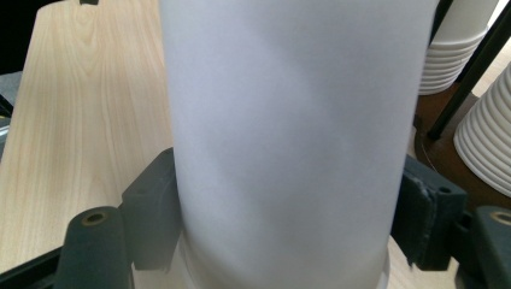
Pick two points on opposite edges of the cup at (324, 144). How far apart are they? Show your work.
Physical size ≈ 5.5 cm
Endpoints: (174, 144), (406, 144)
Size in the image = 406 - 174 = 232 px
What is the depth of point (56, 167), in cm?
20.0
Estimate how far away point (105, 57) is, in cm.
29.8
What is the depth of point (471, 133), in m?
0.158
